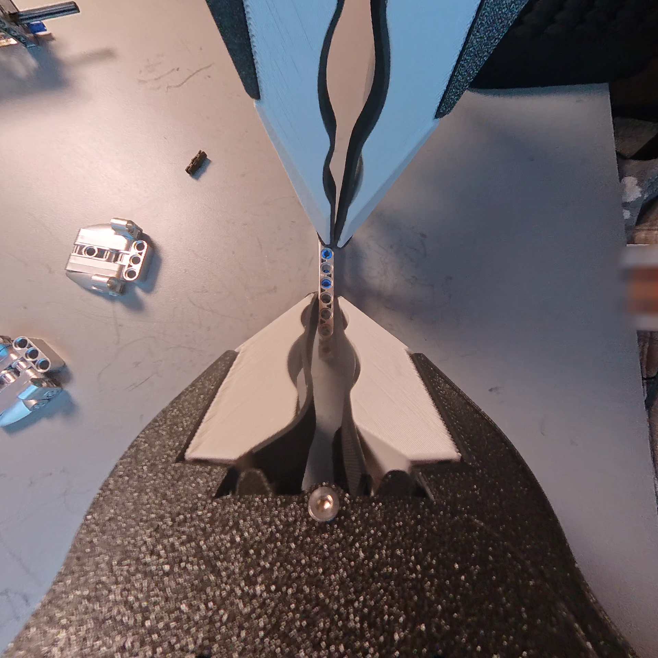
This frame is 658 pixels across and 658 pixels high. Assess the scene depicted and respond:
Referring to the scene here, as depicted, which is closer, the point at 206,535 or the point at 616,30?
the point at 206,535

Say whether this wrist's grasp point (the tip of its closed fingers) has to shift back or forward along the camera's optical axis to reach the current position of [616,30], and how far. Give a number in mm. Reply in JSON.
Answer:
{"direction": "forward", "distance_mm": 30}

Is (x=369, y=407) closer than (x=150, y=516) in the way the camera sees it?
No

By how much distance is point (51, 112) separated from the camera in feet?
0.555

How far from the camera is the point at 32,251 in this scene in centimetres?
15.4

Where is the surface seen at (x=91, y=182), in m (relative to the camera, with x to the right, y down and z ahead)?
(-0.140, -0.087, 0.163)

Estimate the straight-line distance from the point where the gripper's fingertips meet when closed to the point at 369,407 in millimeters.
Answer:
85

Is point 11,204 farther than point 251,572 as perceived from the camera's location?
Yes

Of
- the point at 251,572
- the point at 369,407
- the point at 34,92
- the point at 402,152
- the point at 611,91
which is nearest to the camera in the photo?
the point at 251,572

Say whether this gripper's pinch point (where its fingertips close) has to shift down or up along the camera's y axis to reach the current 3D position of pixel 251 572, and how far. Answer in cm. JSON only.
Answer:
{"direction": "down", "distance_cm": 5.3}

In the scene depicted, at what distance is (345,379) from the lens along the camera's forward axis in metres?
0.153

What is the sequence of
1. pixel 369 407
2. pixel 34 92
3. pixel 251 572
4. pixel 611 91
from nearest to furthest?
pixel 251 572 → pixel 369 407 → pixel 34 92 → pixel 611 91

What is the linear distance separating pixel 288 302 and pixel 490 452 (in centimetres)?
12.1

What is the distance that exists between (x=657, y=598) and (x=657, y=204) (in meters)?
0.236

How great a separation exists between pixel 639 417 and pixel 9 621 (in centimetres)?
33.5

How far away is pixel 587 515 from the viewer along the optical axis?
14.8 cm

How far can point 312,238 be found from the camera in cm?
16.7

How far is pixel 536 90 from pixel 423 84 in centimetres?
18.8

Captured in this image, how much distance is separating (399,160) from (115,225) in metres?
0.144

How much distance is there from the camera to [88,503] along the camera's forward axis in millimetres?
135

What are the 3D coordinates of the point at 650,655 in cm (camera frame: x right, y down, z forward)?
(16.1, 16.3, 13.8)

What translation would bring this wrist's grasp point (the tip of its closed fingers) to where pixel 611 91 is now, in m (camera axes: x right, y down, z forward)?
(0.255, -0.199, 0.096)

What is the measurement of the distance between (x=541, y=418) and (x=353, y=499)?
0.155 m

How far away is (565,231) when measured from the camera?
17.7 centimetres

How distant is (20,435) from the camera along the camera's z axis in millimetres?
138

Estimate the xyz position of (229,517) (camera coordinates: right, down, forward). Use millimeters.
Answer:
(-18, 34, 50)

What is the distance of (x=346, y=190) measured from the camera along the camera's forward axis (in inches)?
4.49
